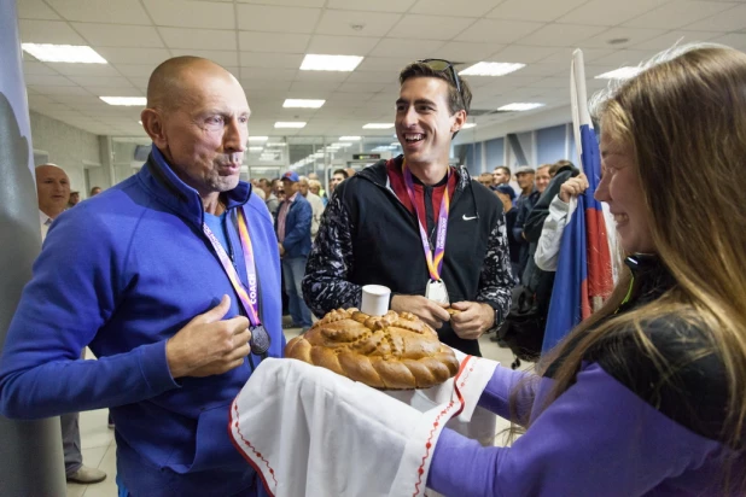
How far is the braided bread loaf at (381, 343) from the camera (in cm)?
90.7
